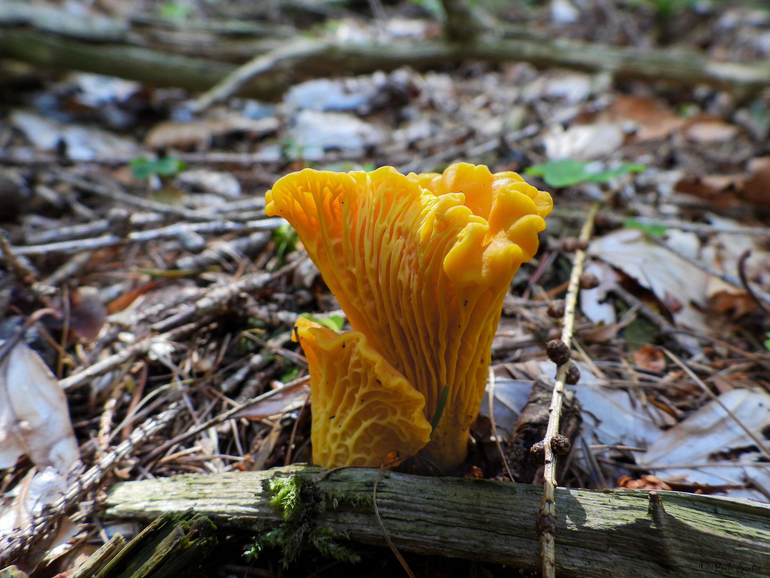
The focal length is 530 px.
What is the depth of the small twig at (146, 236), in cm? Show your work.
Opposite edges: (11, 250), (285, 220)
Actual size ≈ 14.9 cm
Size in the image = √((285 − 11)² + (250 − 220)²) = 276 px
Distance from the camera = focal length × actual size / size in the image = 530 × 14.9 / 276 = 28.6 cm
